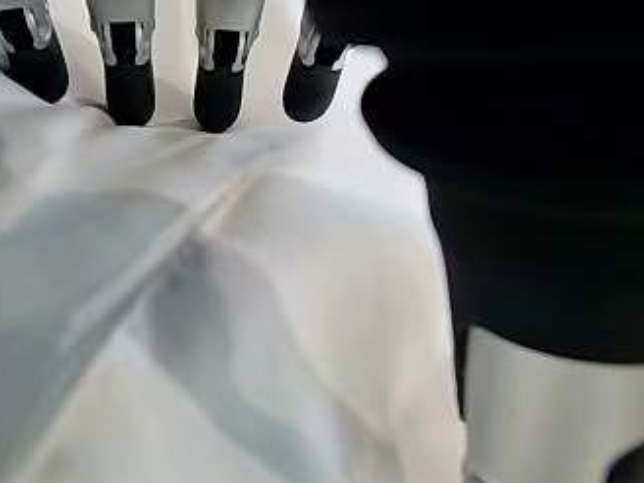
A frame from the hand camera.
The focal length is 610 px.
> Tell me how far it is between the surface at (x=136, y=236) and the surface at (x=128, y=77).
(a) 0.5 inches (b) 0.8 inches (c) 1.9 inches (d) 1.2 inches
c
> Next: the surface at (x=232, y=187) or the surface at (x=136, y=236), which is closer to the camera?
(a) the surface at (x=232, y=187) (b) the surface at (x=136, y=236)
b
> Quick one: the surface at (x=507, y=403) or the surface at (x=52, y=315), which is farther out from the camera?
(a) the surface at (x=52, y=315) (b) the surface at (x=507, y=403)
a
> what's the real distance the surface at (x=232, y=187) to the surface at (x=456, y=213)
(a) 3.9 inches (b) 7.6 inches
a
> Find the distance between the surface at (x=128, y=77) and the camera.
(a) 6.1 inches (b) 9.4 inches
a
